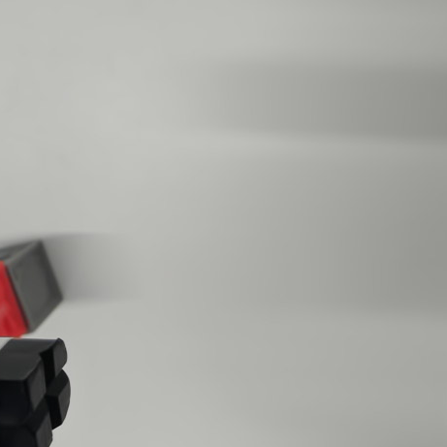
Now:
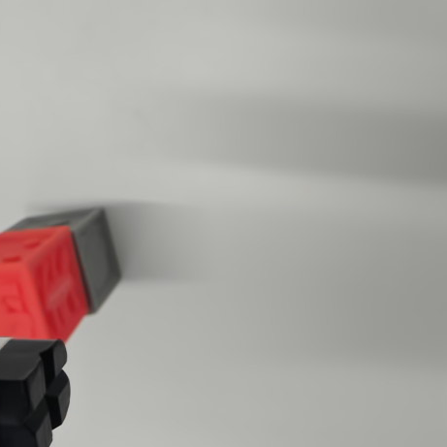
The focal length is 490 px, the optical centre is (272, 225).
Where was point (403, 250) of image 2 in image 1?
[304, 260]
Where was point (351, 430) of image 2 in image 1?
[278, 419]
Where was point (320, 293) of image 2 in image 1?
[237, 301]
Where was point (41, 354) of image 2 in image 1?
on the gripper
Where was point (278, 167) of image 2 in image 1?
[188, 196]
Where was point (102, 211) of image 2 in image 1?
[40, 243]
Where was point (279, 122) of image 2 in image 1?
[184, 158]
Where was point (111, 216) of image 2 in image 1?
[48, 247]
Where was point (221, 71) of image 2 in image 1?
[129, 119]
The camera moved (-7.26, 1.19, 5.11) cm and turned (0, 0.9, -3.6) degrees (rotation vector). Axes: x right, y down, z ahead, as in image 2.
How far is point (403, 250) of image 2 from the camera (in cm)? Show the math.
Same point in image 1: (304, 260)
Lens distortion: small
With the camera's turn undone = (304, 260) rotated by (0, -0.9, 3.6) degrees = (294, 262)
Shift in x = 294 - 403 = -109 px
Pixels from centre = 294 - 272 = 22 px
Depth = (focal length · move right - pixels from centre · move ahead) / shift = (490 · (-7.26) - 22 · 5.11) / (-109) = (-3557.4 - 112.42) / (-109) = -3669.82 / (-109) = 33.7 cm
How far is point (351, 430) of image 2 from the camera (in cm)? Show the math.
Same point in image 1: (278, 419)
Lens distortion: small
With the camera's turn undone = (278, 419) rotated by (0, -0.9, 3.6) degrees = (258, 419)
Shift in x = 258 - 351 = -93 px
Pixels from centre = 258 - 272 = -14 px
Depth = (focal length · move right - pixels from centre · move ahead) / shift = (490 · (-7.26) - (-14) · 5.11) / (-93) = (-3557.4 - (-71.54)) / (-93) = -3485.86 / (-93) = 37.5 cm
